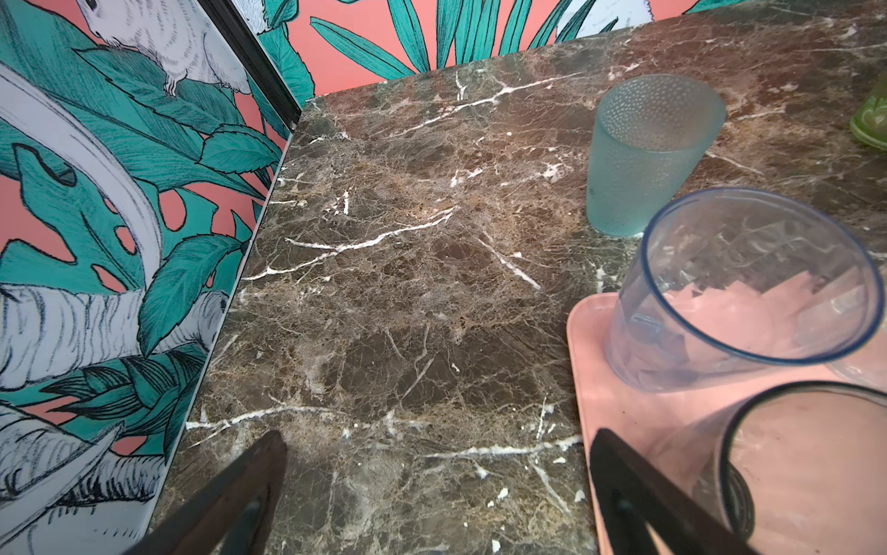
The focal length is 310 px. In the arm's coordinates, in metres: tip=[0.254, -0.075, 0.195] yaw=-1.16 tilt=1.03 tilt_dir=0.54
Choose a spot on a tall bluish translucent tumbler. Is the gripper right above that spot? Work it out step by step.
Tall bluish translucent tumbler: pixel (753, 287)
Spot straight below the gripper: (479, 462)
Offset right in the image ≈ 0.167 m
Offset up in the image ≈ 0.075 m
Image right, in the arm's axes = (cos(yaw), sin(yaw)) = (cos(-1.16), sin(-1.16)) = (0.399, -0.917)
Image up, in the arm's axes = (-sin(yaw), cos(yaw)) = (0.917, 0.399)
Move = offset right × image right + offset up × image up = 0.167 × (0.399, -0.917) + 0.075 × (0.917, 0.399) = (0.135, -0.123) m
New position = tip + move = (0.254, -0.075) + (0.135, -0.123) = (0.389, -0.198) m
Distance to move = √(0.135² + (-0.123)²) = 0.183 m
Lined up (within 0.02 m)? 0.183 ≥ 0.02, so no
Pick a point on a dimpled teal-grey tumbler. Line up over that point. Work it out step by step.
Dimpled teal-grey tumbler: pixel (660, 118)
Spot straight below the gripper: (479, 462)
Offset right in the image ≈ 0.157 m
Offset up in the image ≈ 0.196 m
Image right, in the arm's axes = (cos(yaw), sin(yaw)) = (cos(-1.16), sin(-1.16)) = (0.399, -0.917)
Image up, in the arm's axes = (-sin(yaw), cos(yaw)) = (0.917, 0.399)
Move = offset right × image right + offset up × image up = 0.157 × (0.399, -0.917) + 0.196 × (0.917, 0.399) = (0.242, -0.066) m
New position = tip + move = (0.254, -0.075) + (0.242, -0.066) = (0.496, -0.141) m
Distance to move = √(0.242² + (-0.066)²) = 0.251 m
Lined up before moving (within 0.02 m)? 0.251 ≥ 0.02, so no
